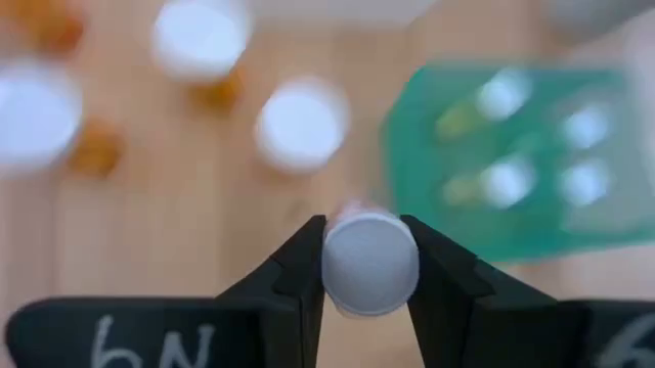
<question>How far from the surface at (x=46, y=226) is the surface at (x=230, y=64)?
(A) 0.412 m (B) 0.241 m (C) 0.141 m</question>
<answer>C</answer>
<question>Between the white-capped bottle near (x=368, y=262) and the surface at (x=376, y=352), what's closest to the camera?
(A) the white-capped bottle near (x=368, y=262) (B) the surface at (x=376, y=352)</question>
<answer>A</answer>
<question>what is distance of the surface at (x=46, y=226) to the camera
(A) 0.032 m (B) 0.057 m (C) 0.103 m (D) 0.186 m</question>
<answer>D</answer>
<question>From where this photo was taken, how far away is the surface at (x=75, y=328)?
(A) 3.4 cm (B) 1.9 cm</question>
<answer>A</answer>
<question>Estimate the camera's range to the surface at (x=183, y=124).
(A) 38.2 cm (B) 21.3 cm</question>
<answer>B</answer>
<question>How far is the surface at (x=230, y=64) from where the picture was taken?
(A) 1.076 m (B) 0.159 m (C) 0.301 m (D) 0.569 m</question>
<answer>B</answer>
